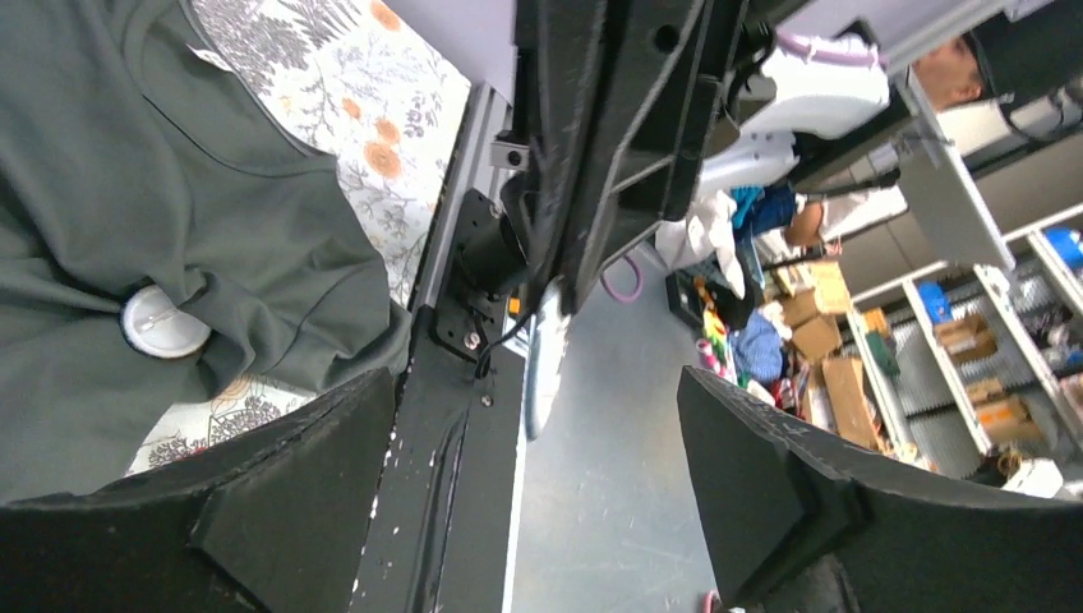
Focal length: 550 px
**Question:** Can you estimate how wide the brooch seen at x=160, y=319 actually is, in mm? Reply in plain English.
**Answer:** The true width of the brooch seen at x=160, y=319 is 29 mm.

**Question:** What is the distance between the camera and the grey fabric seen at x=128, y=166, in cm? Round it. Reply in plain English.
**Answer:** In camera coordinates, the grey fabric seen at x=128, y=166 has a depth of 31 cm.

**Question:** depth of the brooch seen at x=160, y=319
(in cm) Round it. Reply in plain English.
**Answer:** The estimated depth of the brooch seen at x=160, y=319 from the camera is 30 cm.

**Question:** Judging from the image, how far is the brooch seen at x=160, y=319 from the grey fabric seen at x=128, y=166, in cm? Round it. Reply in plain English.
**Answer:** Measured in 3D, the distance from the brooch seen at x=160, y=319 to the grey fabric seen at x=128, y=166 is 10 cm.

